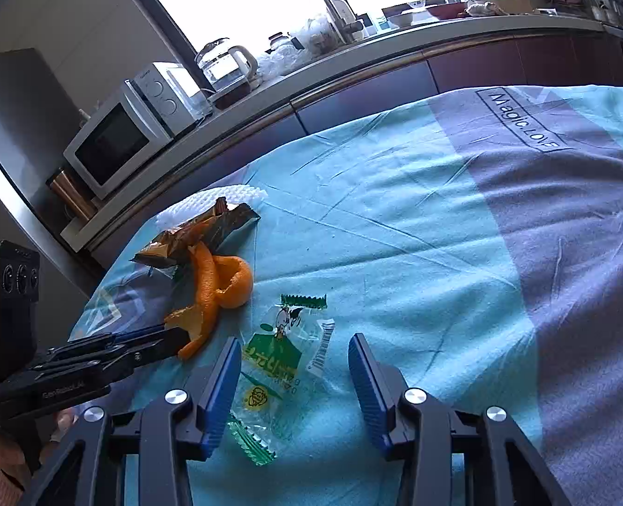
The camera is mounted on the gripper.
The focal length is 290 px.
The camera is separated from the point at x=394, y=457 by 6 cm.
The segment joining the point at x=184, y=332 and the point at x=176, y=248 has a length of 7 cm.
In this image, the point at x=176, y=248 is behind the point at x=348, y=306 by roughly 5 cm.
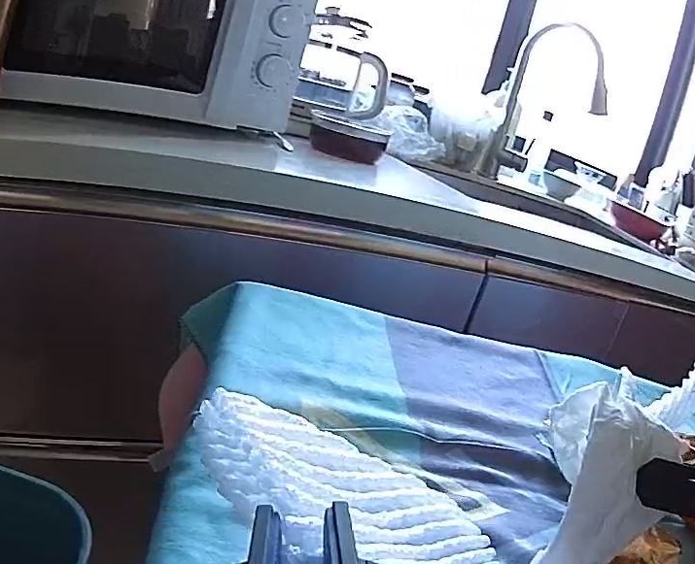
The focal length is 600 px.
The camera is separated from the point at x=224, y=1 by 70 cm.
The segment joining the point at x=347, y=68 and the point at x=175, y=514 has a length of 96 cm.
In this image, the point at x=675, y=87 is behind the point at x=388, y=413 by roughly 134 cm.
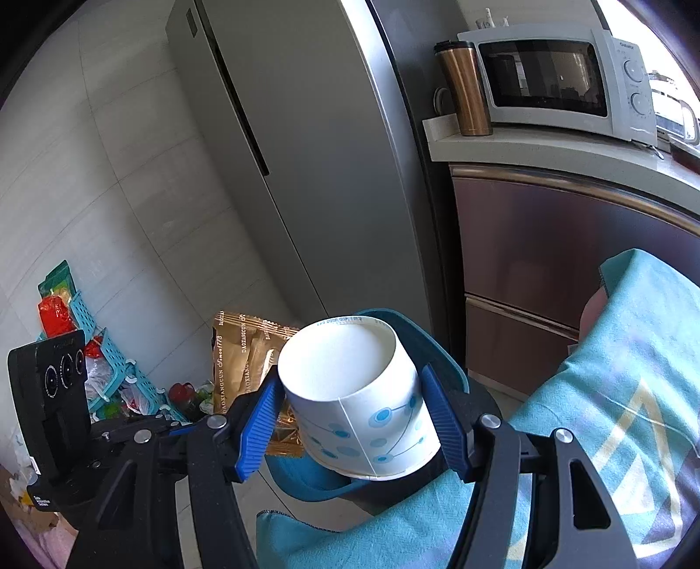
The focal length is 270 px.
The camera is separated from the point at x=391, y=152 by 41 cm.
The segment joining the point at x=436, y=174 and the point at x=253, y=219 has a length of 81 cm.
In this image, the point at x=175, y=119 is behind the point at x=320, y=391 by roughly 67 cm.
